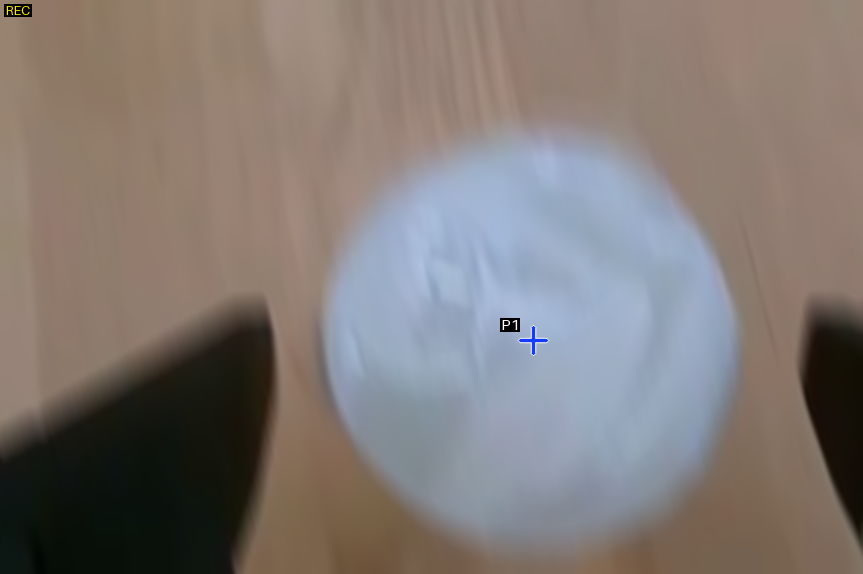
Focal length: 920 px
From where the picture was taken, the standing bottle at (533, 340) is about 9.9 cm away.
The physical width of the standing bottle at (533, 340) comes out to 4.4 cm.
